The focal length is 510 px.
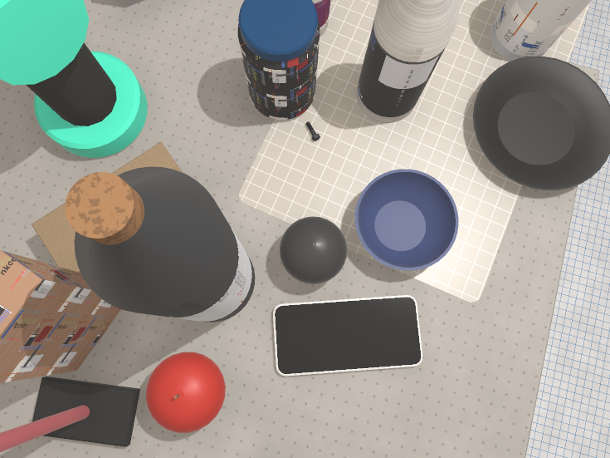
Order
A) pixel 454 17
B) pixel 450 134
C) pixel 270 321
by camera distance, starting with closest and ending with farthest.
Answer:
1. pixel 454 17
2. pixel 270 321
3. pixel 450 134

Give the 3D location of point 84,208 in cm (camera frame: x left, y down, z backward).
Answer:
(9.7, -0.9, -22.3)

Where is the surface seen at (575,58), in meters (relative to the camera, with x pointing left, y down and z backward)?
(-0.825, -0.518, -1.560)

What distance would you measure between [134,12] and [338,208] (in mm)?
327

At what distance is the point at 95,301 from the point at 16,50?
20.8 cm

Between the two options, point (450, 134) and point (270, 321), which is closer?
point (270, 321)

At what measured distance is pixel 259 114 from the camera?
56.6 centimetres

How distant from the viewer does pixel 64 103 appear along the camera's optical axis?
47.2 cm

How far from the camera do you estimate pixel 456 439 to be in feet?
1.643

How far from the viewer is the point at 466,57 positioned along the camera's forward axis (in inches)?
23.00

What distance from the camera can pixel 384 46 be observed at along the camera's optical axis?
438 mm

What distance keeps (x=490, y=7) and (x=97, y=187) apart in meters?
0.540

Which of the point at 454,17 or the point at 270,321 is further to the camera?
the point at 270,321

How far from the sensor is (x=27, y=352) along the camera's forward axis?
385 mm

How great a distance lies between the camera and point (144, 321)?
1.701 feet

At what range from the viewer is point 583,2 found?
1.570 feet

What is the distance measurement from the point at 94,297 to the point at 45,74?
0.184m

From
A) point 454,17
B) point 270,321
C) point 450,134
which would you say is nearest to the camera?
point 454,17

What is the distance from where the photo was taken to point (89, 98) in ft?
1.585

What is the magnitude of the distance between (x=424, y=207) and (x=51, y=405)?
420mm

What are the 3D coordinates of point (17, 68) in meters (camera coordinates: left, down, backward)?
(0.210, -0.117, -0.373)

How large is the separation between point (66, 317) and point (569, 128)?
0.541m
